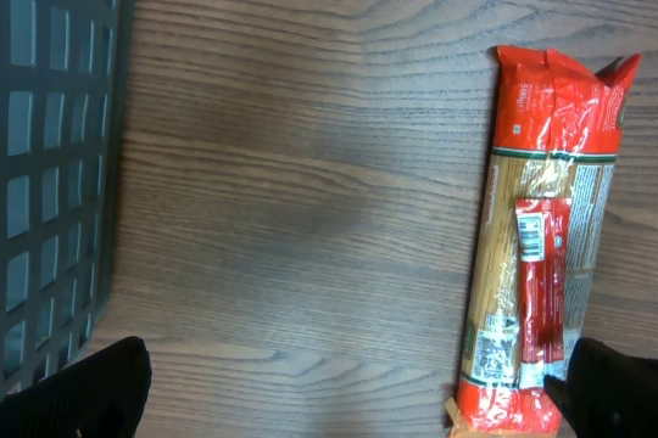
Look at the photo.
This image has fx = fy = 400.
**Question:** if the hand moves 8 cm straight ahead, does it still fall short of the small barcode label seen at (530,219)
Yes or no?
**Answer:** yes

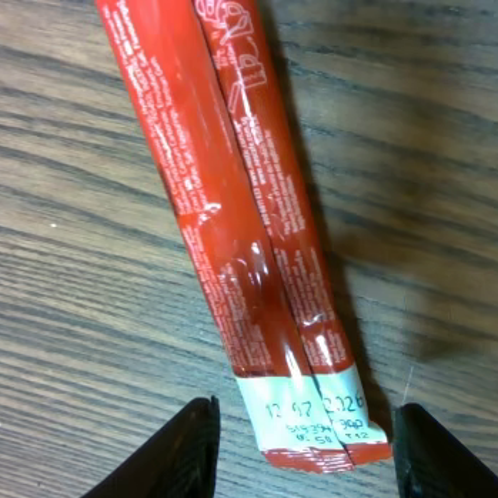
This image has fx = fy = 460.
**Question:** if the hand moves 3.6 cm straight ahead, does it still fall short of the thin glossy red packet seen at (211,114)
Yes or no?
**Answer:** no

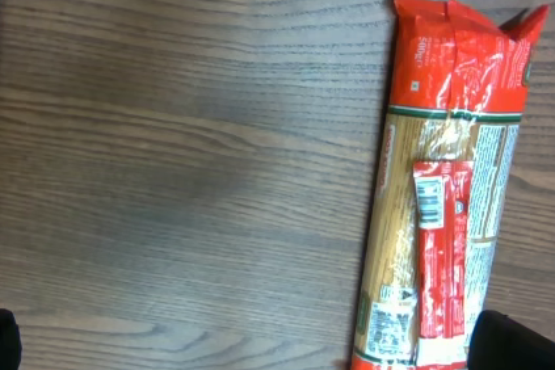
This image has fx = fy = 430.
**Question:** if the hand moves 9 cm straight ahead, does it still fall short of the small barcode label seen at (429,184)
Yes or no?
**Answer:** yes

